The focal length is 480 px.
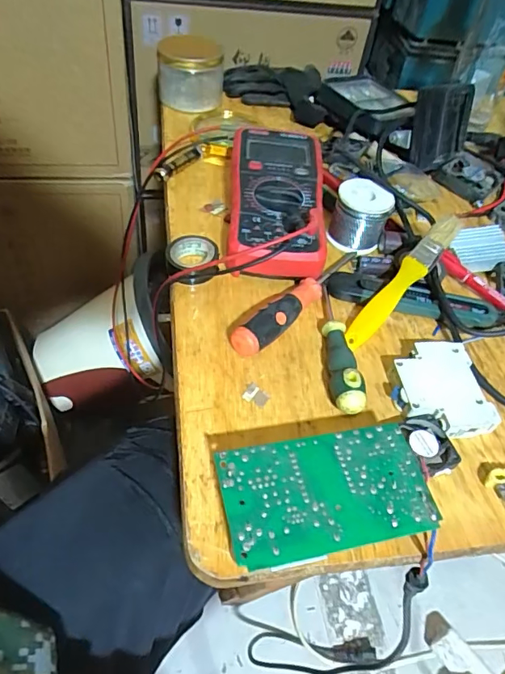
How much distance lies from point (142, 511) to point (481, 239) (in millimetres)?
398

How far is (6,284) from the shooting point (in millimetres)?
828

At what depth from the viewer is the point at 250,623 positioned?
736 millimetres

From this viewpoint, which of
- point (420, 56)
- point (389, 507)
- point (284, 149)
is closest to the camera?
point (389, 507)

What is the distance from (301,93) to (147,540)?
0.555 metres

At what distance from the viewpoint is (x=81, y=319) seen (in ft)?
2.704

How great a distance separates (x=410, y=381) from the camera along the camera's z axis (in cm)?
35.9

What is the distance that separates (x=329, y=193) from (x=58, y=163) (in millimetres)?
410

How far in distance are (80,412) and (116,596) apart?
0.595 meters

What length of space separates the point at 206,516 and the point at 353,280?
0.804ft

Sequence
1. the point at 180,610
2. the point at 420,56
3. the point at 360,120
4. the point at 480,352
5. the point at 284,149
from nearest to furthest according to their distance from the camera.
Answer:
the point at 180,610, the point at 480,352, the point at 284,149, the point at 360,120, the point at 420,56

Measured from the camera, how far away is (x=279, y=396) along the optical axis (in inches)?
14.10

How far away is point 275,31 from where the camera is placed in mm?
703

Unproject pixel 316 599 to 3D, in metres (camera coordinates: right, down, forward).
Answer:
(0.102, 0.419, 0.766)

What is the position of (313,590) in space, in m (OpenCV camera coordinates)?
(0.099, 0.409, 0.773)

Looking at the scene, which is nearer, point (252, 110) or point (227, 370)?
point (227, 370)

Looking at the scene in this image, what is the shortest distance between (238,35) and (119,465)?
0.629m

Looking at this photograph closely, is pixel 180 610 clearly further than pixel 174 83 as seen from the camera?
No

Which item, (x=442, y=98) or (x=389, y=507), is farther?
(x=442, y=98)

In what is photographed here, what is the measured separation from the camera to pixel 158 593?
0.335 meters

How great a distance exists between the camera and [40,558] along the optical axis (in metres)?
0.329

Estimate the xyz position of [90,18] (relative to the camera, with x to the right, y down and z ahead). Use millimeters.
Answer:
(-177, -348, 535)

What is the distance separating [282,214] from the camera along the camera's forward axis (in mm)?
433
